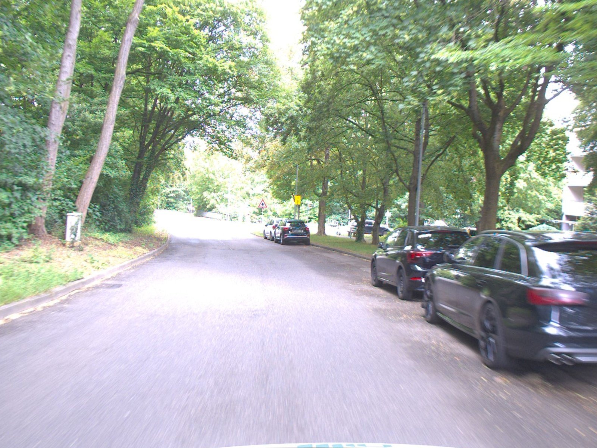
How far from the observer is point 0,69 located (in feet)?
59.0

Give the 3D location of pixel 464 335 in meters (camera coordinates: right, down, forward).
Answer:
(2.34, 1.49, 8.46)

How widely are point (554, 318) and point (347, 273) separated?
1236 cm

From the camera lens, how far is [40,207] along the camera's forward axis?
16851 millimetres

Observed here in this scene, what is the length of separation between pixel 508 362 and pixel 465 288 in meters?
1.49

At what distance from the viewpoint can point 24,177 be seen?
52.8ft

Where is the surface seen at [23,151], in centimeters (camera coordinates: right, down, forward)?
(-693, -175, 1537)

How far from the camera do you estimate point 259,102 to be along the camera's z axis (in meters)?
31.1

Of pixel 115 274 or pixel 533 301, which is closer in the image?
pixel 533 301

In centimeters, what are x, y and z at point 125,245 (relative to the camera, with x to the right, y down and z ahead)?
(-701, 82, 2468)

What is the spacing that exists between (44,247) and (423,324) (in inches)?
511

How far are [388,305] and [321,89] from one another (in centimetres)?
1340

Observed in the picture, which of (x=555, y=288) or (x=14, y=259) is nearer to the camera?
(x=555, y=288)

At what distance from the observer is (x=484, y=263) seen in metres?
7.49

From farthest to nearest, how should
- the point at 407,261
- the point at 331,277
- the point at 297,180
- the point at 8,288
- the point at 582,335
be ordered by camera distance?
1. the point at 297,180
2. the point at 331,277
3. the point at 407,261
4. the point at 8,288
5. the point at 582,335

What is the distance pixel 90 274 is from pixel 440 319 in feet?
29.5

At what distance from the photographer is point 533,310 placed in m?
5.77

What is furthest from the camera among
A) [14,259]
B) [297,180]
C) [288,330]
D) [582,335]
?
[297,180]

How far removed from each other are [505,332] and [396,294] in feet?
22.7

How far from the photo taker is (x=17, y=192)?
48.9ft

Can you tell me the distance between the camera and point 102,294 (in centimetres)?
1237

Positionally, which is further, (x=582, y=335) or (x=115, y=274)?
(x=115, y=274)

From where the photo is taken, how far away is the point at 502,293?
630 cm
